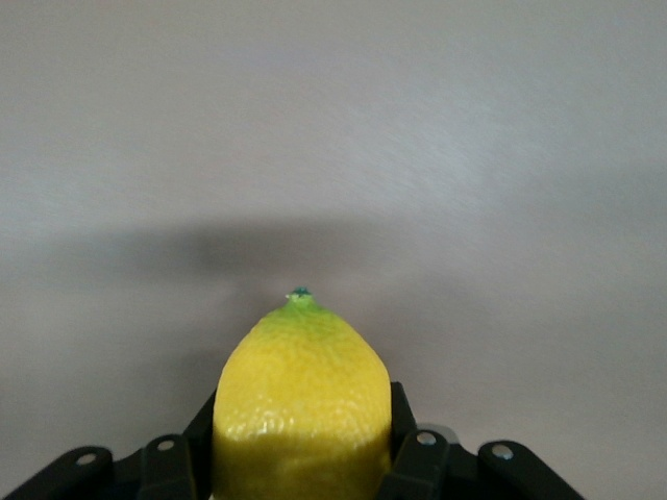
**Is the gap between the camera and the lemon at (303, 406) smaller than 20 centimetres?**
yes

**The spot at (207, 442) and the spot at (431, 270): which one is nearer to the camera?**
spot at (207, 442)

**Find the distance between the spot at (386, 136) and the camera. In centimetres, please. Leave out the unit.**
19.7

